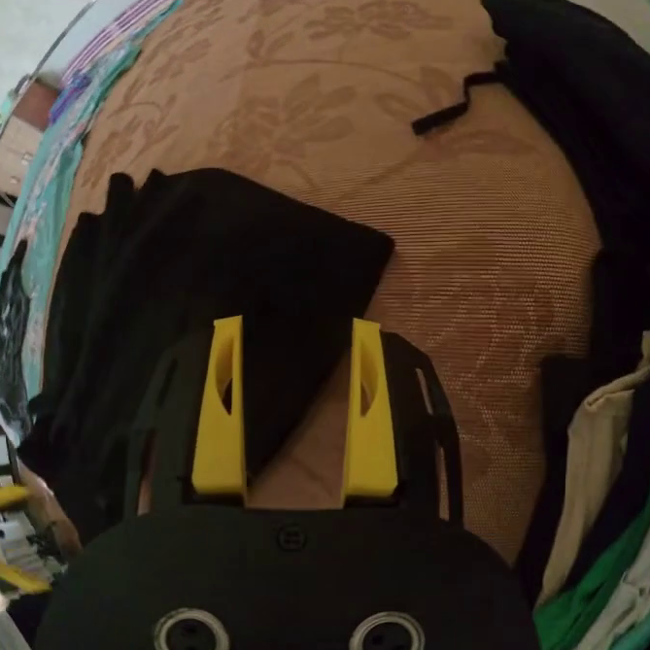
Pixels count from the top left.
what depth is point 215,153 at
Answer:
248 mm
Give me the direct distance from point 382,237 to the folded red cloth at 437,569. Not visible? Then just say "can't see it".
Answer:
can't see it
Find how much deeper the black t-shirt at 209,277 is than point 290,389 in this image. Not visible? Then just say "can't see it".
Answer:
32 mm
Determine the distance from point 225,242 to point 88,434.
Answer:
302 mm
